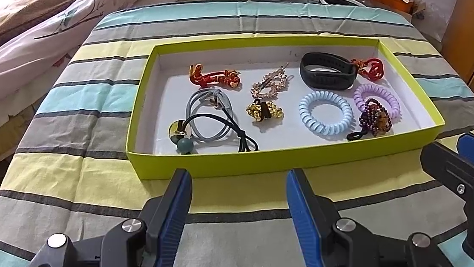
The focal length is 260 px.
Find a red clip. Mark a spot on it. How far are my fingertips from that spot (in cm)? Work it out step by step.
Where the fingertips would meet: pixel (240, 175), depth ≈ 13.1 cm
Red clip: pixel (213, 78), depth ≈ 27.2 cm
Ahead = object depth − fingertip depth = 27.2 − 13.1 = 14.1 cm
Right of the fingertips ≈ -2.9 cm
Down from the fingertips ≈ -6.4 cm
Total distance = √(ahead² + right² + down²) = √(14.1² + (-2.9)² + (-6.4)²) = 15.8 cm
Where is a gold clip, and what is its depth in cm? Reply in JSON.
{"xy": [263, 110], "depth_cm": 23.1}
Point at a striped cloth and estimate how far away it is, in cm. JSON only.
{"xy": [81, 192], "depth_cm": 17.7}
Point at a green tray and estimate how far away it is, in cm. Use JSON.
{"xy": [198, 170], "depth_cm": 18.6}
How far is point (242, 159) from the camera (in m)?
0.180
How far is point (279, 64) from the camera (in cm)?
30.2
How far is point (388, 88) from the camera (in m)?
0.277
